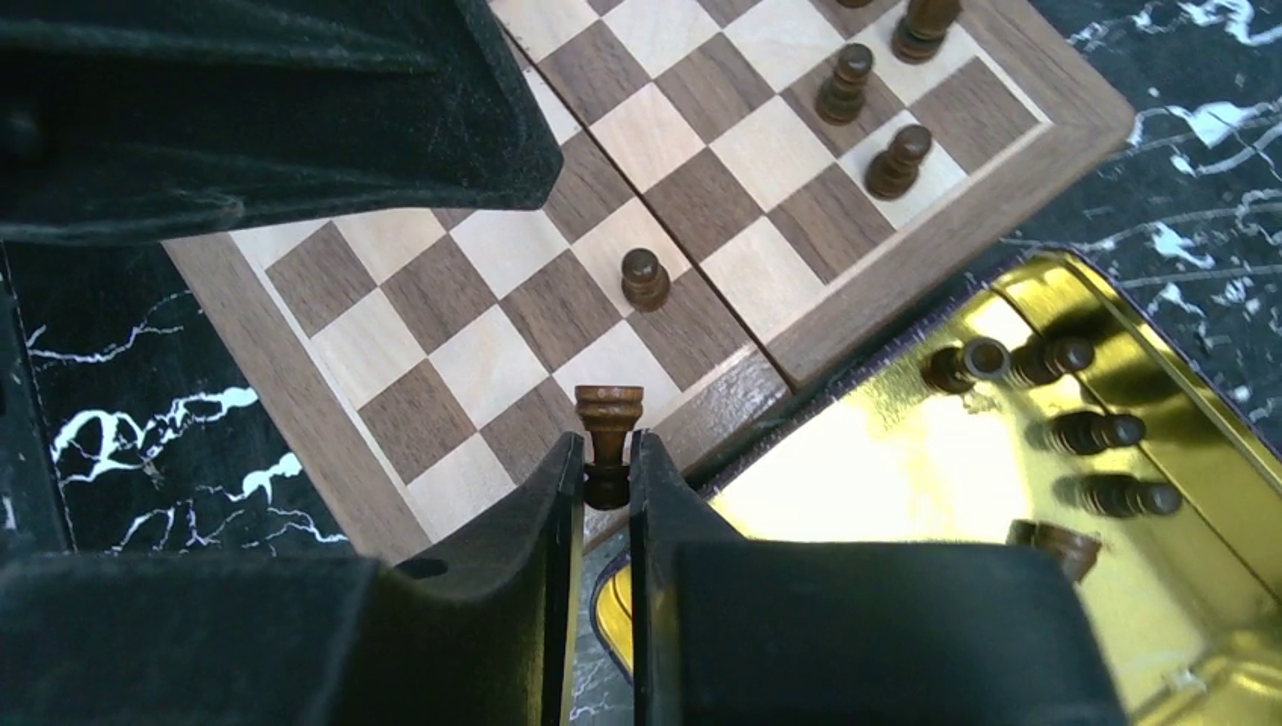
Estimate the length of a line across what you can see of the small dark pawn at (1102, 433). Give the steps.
Real span ≈ 2.8 cm
Edges: (1051, 433), (1145, 433)
Span in the image = 1145 - 1051 = 94 px
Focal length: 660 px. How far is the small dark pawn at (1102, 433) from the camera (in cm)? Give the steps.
Depth = focal length · real span / span in the image = 660 · 2.8 / 94 = 19.7 cm
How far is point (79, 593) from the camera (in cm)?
3.2
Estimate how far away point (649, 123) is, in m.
0.221
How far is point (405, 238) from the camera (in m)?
0.223
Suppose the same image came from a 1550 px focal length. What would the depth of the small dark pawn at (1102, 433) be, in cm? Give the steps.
Depth = focal length · real span / span in the image = 1550 · 2.8 / 94 = 46.2 cm
